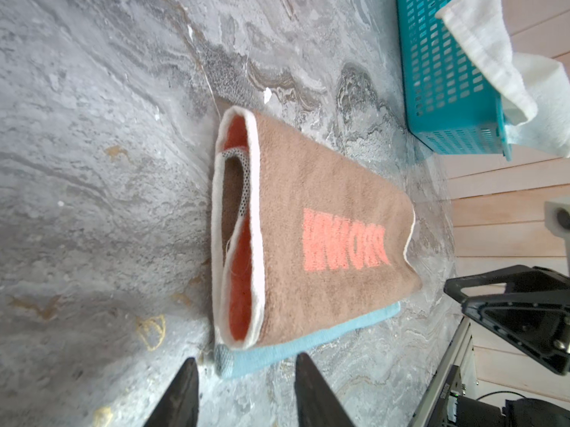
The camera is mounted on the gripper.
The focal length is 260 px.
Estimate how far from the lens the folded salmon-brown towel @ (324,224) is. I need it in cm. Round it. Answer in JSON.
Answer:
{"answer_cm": 18}
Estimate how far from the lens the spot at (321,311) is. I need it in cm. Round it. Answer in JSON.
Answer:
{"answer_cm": 16}
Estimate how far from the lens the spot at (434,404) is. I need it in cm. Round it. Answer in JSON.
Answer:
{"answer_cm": 41}
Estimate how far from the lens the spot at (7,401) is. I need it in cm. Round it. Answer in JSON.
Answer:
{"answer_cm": 7}
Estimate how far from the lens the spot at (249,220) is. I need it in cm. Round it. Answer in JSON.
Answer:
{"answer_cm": 12}
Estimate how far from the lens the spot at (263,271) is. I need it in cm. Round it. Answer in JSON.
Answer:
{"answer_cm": 12}
